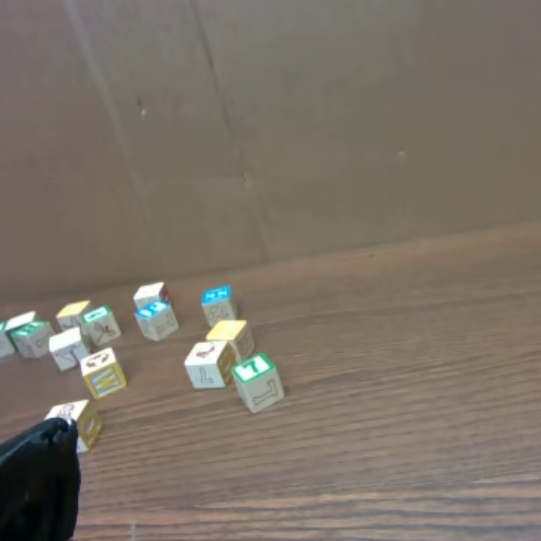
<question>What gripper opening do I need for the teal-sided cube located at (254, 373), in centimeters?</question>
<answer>Just about 3.3 centimeters.</answer>
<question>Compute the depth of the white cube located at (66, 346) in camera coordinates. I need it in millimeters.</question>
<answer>496 millimeters, roughly.</answer>
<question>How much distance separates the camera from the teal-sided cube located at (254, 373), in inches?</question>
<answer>15.1 inches.</answer>
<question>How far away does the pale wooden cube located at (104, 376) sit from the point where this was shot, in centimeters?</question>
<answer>It's roughly 44.4 centimeters from the lens.</answer>
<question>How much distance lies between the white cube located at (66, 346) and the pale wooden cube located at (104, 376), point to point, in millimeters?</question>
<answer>Roughly 84 millimeters.</answer>
